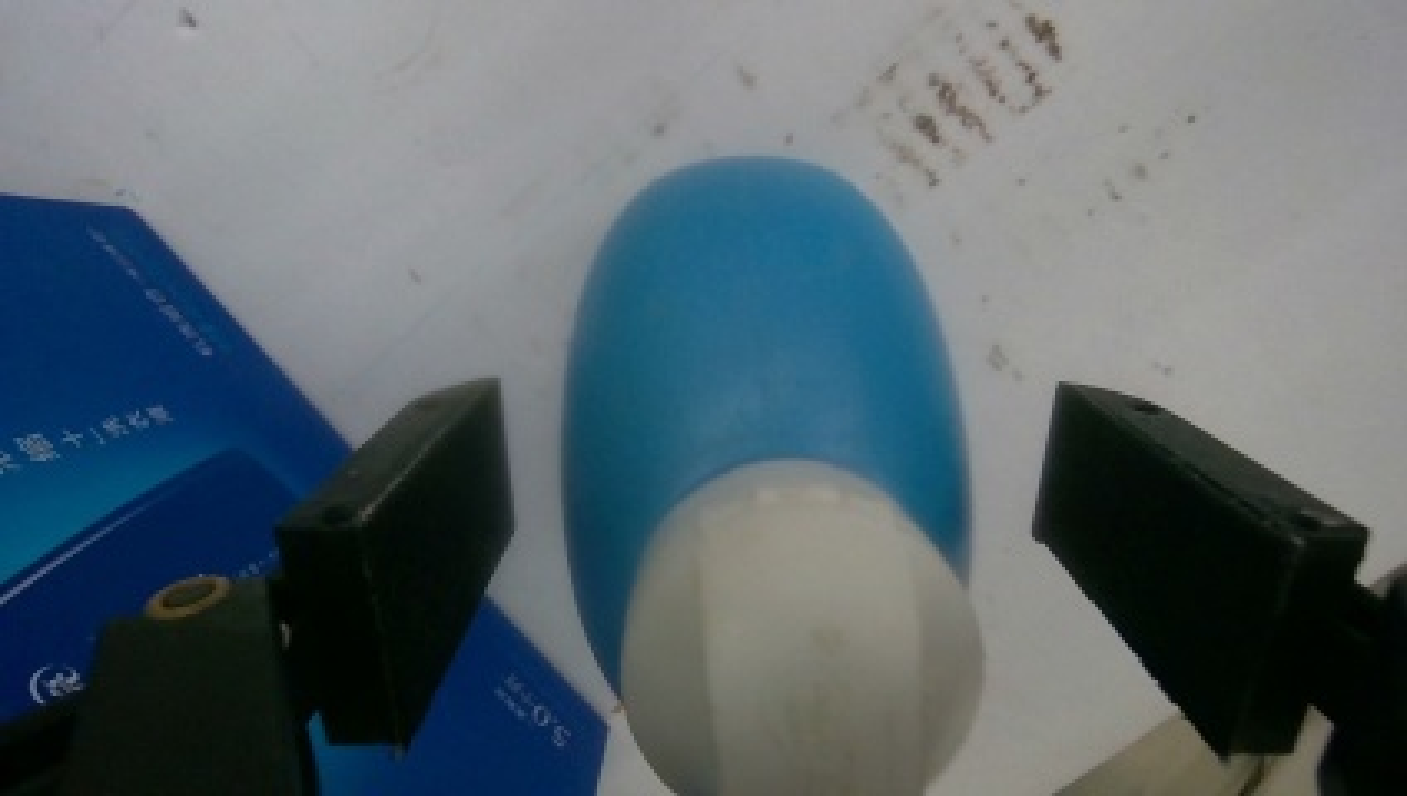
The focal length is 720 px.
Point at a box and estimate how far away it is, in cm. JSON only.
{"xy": [167, 442], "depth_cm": 18.1}
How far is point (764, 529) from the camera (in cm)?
6.4
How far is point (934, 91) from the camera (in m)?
0.23
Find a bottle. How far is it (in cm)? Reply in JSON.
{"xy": [764, 459], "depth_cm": 7.5}
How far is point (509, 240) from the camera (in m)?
0.24
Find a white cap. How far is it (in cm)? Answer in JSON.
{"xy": [804, 651], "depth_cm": 5.8}
